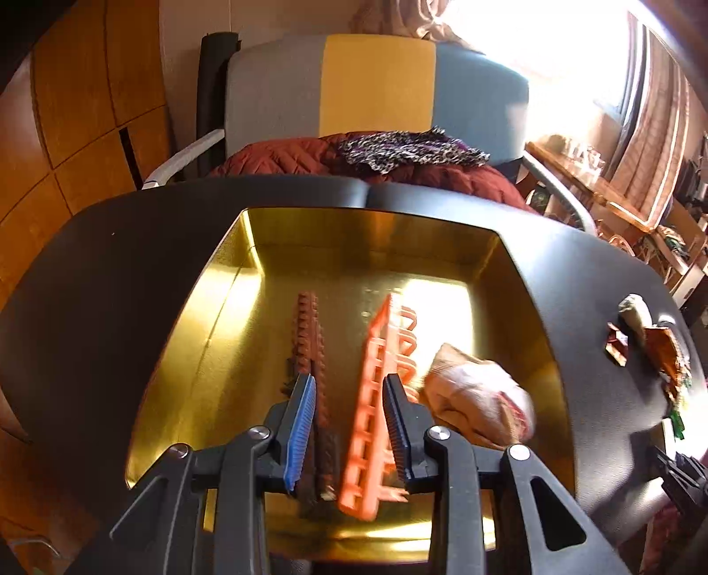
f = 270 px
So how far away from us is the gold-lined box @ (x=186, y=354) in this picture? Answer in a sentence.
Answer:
Along the camera's viewing axis, the gold-lined box @ (x=186, y=354) is 17.8 cm out.
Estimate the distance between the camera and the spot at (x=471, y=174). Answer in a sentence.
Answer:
The spot at (x=471, y=174) appears at a camera distance of 55.3 cm.
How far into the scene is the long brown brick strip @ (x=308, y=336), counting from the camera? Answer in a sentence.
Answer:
From the viewpoint of this photo, the long brown brick strip @ (x=308, y=336) is 19.2 cm away.
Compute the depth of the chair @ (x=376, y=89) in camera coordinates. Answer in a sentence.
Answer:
The depth at the chair @ (x=376, y=89) is 67.6 cm.
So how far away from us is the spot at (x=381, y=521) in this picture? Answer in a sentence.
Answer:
The depth of the spot at (x=381, y=521) is 13.6 cm.
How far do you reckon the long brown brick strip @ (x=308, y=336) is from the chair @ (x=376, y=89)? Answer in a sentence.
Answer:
From the long brown brick strip @ (x=308, y=336) to the chair @ (x=376, y=89) it is 89.5 cm.
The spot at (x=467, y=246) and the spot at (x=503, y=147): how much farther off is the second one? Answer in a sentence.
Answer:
Subtracting the depth of the spot at (x=467, y=246) from that of the spot at (x=503, y=147) gives 46.3 cm.
